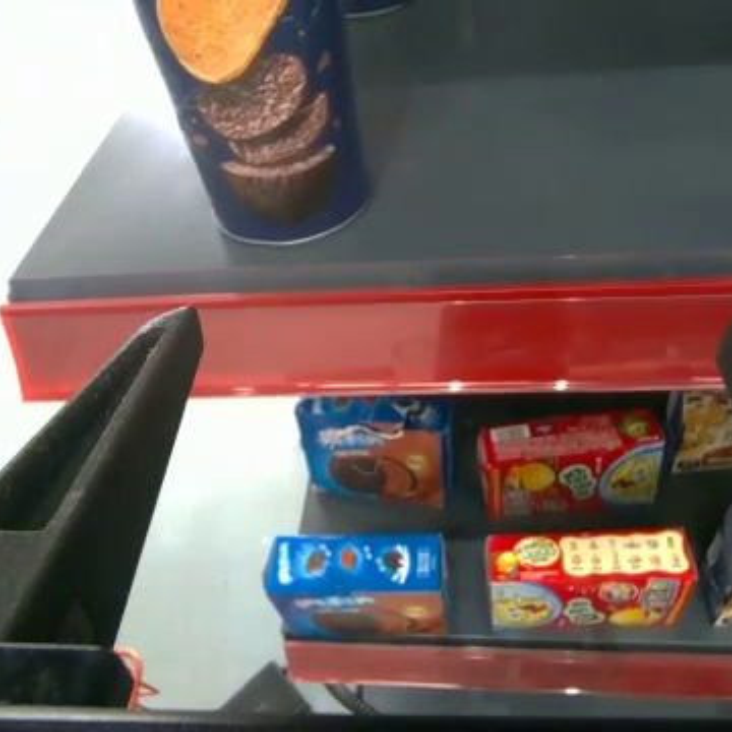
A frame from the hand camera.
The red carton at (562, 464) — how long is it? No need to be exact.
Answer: My estimate is 149 mm.
